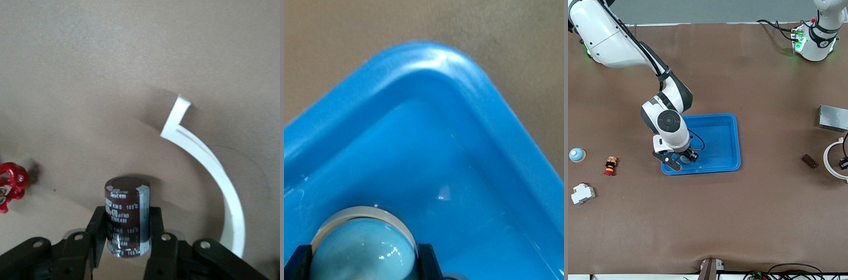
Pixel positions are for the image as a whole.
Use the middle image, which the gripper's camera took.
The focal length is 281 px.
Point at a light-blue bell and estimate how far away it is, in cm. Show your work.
Pixel: (363, 263)
Opposite edges: (311, 266), (417, 266)
Size in the image = 417 - 311 = 106 px
Real size ≈ 5.2 cm
Distance from the camera = focal length · real size / size in the image = 281 · 5.2 / 106 = 13.8 cm
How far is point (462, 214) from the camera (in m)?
0.16
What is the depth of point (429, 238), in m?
0.17
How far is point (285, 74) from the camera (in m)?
0.16
